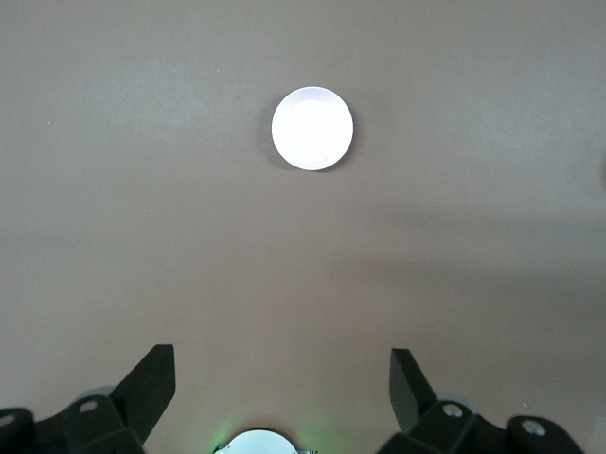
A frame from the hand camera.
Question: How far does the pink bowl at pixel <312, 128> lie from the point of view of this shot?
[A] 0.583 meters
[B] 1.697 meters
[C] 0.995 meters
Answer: A

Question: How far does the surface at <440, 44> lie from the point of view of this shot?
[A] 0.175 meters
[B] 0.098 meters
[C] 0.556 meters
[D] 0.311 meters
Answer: C

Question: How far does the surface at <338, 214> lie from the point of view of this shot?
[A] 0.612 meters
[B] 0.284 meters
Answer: A

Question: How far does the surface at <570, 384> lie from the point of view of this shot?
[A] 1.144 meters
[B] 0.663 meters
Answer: B

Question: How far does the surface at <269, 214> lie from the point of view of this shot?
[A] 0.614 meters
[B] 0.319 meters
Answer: A

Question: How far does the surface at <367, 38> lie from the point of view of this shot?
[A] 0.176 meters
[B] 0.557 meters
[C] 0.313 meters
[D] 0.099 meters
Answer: B

